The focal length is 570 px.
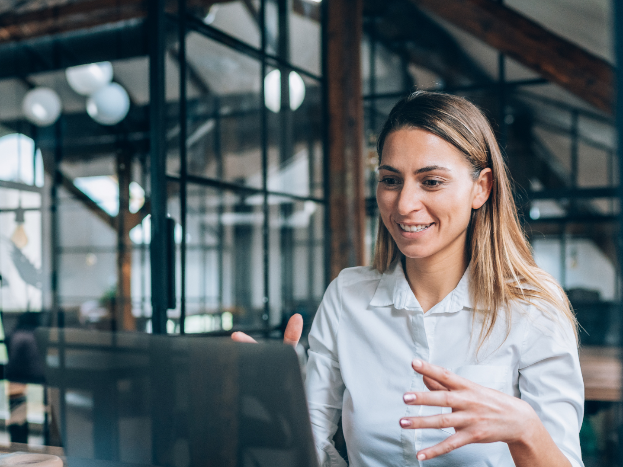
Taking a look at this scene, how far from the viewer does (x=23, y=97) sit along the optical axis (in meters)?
5.75

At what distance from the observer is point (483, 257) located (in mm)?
1260

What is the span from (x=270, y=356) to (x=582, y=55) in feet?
14.6

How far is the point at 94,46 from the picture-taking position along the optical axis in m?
4.58

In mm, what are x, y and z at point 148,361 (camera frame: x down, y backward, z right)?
(173, -762, -221)

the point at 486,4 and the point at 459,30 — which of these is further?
the point at 459,30

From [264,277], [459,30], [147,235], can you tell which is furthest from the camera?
[147,235]

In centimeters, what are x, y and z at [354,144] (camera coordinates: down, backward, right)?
(-72, -463, 34)

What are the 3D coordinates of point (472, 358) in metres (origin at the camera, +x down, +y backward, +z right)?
(0.26, -1.20, 0.33)

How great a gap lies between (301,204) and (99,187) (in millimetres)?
5927

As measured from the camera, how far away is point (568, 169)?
6.27 m

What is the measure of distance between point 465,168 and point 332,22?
12.5 ft

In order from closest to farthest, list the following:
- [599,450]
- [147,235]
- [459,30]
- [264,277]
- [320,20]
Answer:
[599,450]
[264,277]
[320,20]
[459,30]
[147,235]

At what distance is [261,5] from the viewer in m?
4.01

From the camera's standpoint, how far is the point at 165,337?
0.73 meters

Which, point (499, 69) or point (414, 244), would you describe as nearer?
point (414, 244)

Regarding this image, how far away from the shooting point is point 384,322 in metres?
1.31

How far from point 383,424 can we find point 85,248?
9.06 meters

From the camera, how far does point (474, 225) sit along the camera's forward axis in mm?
1296

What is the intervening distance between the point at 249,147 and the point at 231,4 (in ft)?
5.95

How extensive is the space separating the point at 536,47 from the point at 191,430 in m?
4.50

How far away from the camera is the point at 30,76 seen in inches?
291

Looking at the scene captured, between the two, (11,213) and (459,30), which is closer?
(11,213)
